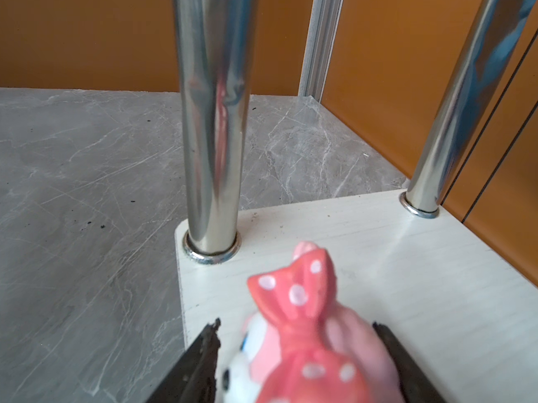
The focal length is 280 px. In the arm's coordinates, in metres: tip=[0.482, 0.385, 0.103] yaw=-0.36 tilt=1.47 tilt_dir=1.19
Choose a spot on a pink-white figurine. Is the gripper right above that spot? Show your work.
Pink-white figurine: at (311, 375)
Going straight down, the gripper lands at: (292, 339)
Error right in the image ≈ -0.002 m
Error up in the image ≈ -0.023 m
Image right, in the arm's axes = (cos(yaw), sin(yaw)) = (cos(-0.36), sin(-0.36)) = (0.936, -0.352)
Image up, in the arm's axes = (-sin(yaw), cos(yaw)) = (0.352, 0.936)
Move = error right × image right + error up × image up = -0.002 × (0.936, -0.352) + (-0.023) × (0.352, 0.936) = (-0.010, -0.021) m
Goal = tip + move = (0.482, 0.385) + (-0.010, -0.021) = (0.472, 0.364) m
Distance to move = √((-0.010)² + (-0.021)²) = 0.023 m
Lined up (within 0.02 m)? 0.023 ≥ 0.02, so no
